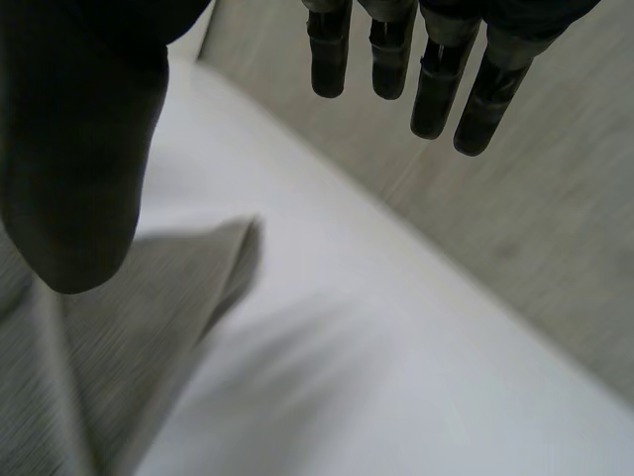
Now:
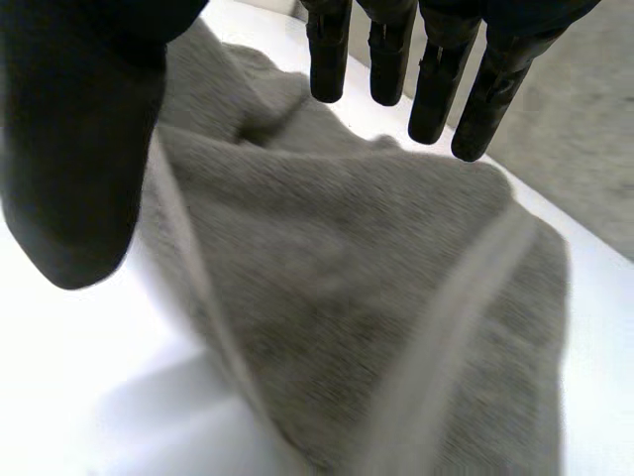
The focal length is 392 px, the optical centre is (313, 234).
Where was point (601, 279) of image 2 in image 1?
[488, 344]
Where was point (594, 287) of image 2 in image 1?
[482, 356]
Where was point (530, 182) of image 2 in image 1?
[427, 241]
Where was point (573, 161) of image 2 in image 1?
[462, 223]
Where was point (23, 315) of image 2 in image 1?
out of view
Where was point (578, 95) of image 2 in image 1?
[463, 164]
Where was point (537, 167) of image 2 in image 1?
[433, 227]
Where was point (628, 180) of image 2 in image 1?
[508, 243]
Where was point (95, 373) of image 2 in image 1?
out of view
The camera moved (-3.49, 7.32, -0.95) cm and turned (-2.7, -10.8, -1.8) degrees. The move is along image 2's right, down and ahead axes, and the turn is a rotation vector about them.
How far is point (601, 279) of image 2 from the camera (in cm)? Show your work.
In image 1: (488, 344)
Lens distortion: small
With the camera's turn undone = (488, 344) rotated by (2.7, 10.8, 1.8) degrees = (579, 342)
Shift in y = 342 - 279 = 63 px
Pixels from centre = 342 - 234 = 108 px
Depth = (focal length * move down - pixels from centre * move ahead) / shift = (392 * 7.32 - 108 * (-0.95)) / 63 = (2869.44 - (-102.6)) / 63 = 2972.04 / 63 = 47.2 cm
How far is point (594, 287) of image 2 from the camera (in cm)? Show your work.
In image 1: (482, 356)
Lens distortion: small
With the camera's turn undone = (482, 356) rotated by (2.7, 10.8, 1.8) degrees = (571, 355)
Shift in y = 355 - 287 = 68 px
Pixels from centre = 355 - 234 = 121 px
Depth = (focal length * move down - pixels from centre * move ahead) / shift = (392 * 7.32 - 121 * (-0.95)) / 68 = (2869.44 - (-114.95)) / 68 = 2984.39 / 68 = 43.9 cm
